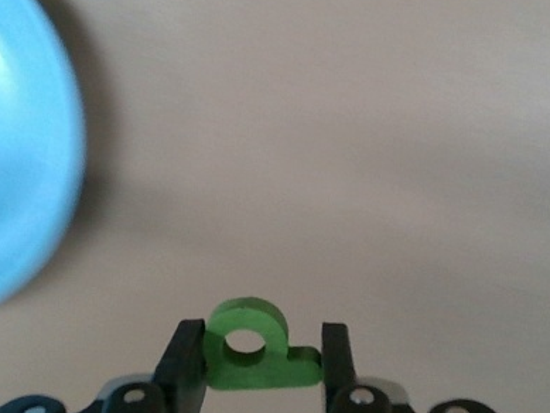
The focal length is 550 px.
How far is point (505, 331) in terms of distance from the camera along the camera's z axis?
0.957 feet

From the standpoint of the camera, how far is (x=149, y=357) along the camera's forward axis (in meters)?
0.306

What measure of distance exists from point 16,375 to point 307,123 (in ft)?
0.697

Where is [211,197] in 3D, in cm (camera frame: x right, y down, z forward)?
(-3.2, -0.5, 28.2)

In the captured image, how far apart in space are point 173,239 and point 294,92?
0.098 meters

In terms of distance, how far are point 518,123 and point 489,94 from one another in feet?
0.068

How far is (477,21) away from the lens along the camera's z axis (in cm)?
25.3

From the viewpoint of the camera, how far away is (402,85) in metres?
0.262

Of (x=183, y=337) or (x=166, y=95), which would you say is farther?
(x=166, y=95)

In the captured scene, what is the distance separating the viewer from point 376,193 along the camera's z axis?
10.88 inches

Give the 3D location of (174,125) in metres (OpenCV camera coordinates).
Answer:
(-0.050, -0.041, 0.273)

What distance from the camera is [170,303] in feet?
0.976

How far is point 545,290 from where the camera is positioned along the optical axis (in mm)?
285

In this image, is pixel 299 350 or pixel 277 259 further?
pixel 277 259

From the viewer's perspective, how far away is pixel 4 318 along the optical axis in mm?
305

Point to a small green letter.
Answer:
[250, 344]

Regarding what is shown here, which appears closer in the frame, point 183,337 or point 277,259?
point 183,337

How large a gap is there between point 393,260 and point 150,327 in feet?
0.440
